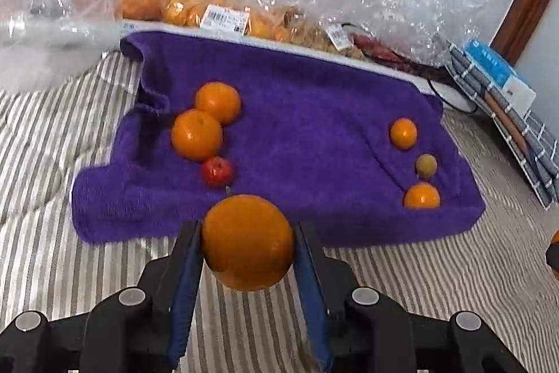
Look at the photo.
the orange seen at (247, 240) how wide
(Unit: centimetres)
~2.9 cm
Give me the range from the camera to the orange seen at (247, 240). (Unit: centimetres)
~10.3 cm
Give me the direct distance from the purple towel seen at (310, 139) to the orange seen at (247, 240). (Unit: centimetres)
~24.0 cm
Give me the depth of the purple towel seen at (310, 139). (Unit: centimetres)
~33.3 cm
